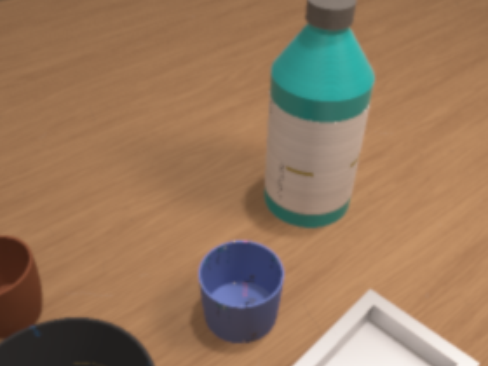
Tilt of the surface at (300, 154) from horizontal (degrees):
90
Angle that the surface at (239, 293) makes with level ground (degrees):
0
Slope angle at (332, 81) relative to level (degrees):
56
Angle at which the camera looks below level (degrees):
42
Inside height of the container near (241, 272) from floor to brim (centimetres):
3.9
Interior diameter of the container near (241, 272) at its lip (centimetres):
5.0
